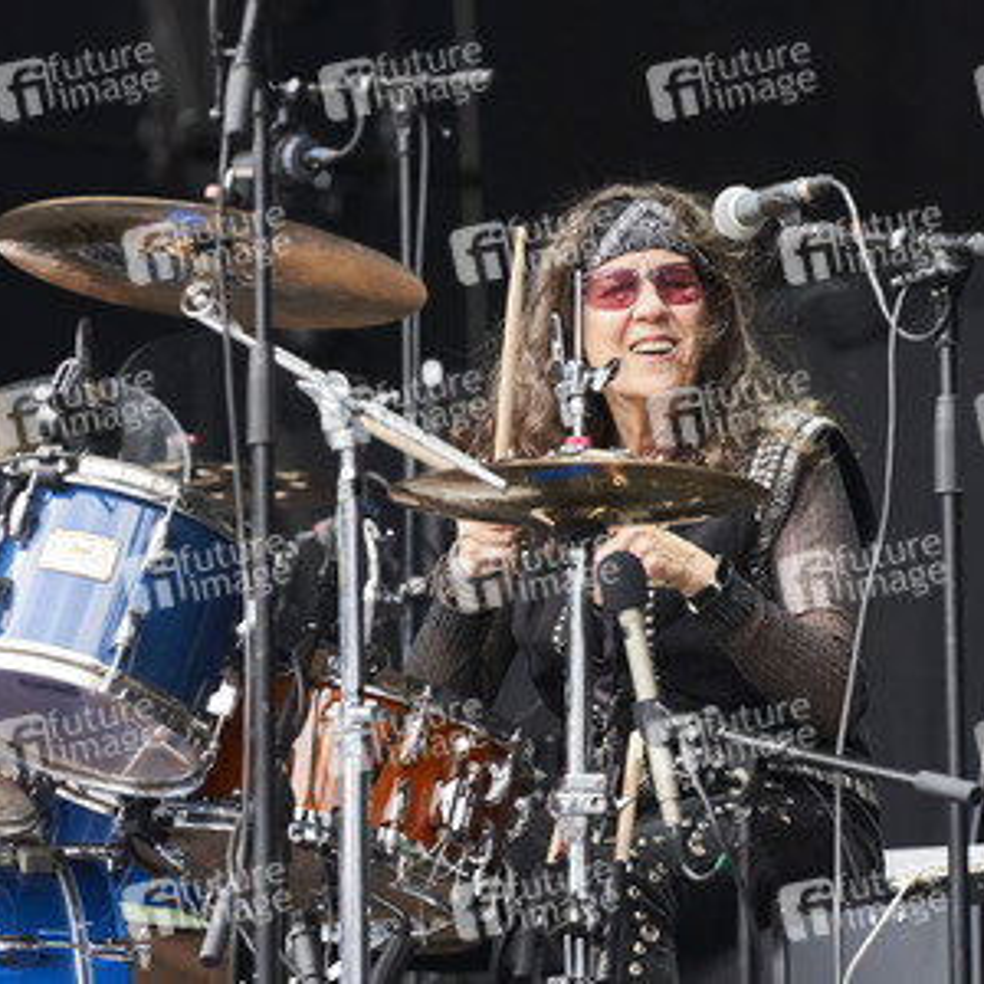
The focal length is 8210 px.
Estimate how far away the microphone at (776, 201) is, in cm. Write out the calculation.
Edge pixels: (724, 238), (828, 174)
Actual size parallel to the image plane: about 12.0 cm
Apparent size = sqrt((828 - 724)^2 + (238 - 174)^2) = 122 px
Depth = focal length * actual size / apparent size = 8210 * 12.0 / 122 = 807.5 cm
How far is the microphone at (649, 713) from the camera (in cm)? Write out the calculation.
Edge pixels: (616, 552), (672, 829)
Actual size parallel to the image plane: about 27.2 cm
Apparent size = sqrt((672 - 616)^2 + (829 - 552)^2) = 283 px
Depth = focal length * actual size / apparent size = 8210 * 27.2 / 283 = 789.1 cm
